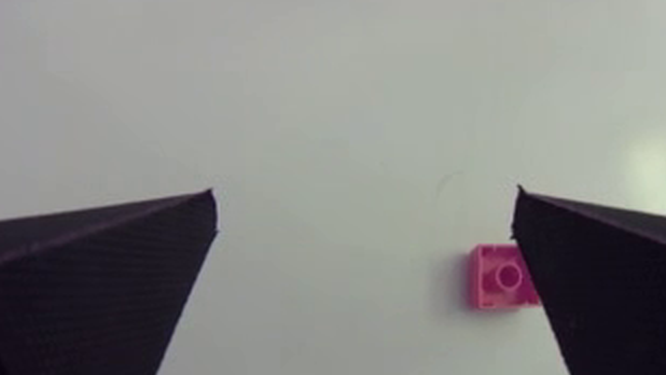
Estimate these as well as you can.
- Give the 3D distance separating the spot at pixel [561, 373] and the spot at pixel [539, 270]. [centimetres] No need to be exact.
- Somewhere around 17 cm.
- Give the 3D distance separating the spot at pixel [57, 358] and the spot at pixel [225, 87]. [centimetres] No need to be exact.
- Somewhere around 24 cm.
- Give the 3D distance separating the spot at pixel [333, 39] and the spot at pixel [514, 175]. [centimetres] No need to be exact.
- Somewhere around 13 cm.
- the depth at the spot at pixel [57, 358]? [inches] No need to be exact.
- It's roughly 2 in from the lens.
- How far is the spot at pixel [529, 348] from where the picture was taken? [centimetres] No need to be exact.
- Its depth is about 23 cm.
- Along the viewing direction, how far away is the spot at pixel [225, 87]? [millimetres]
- Estimated at 282 mm.
